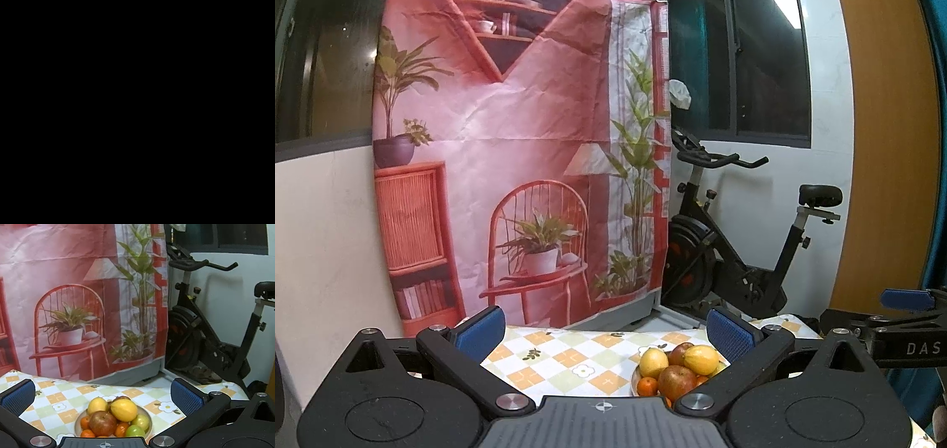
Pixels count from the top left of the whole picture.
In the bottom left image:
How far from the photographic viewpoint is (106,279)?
1.155m

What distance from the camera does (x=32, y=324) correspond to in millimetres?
964

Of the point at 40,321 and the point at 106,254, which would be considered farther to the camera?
the point at 106,254

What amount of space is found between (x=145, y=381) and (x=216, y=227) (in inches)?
54.44

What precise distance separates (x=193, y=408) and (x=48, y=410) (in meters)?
0.577

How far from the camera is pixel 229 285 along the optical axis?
1.430 meters

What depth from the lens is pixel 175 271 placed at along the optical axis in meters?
1.514

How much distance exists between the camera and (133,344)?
1395 mm

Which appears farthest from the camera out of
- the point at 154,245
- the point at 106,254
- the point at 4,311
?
the point at 154,245

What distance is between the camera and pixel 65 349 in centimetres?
111.1

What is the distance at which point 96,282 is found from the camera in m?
1.123

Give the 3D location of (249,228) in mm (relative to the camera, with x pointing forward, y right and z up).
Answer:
(1237, 867, 767)

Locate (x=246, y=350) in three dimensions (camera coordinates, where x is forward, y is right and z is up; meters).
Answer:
(1.138, 0.665, -0.086)

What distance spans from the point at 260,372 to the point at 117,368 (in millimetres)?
1047

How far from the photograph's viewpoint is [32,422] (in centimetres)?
50.1

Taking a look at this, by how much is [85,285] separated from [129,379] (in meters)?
0.735

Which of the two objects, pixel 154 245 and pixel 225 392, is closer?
pixel 225 392
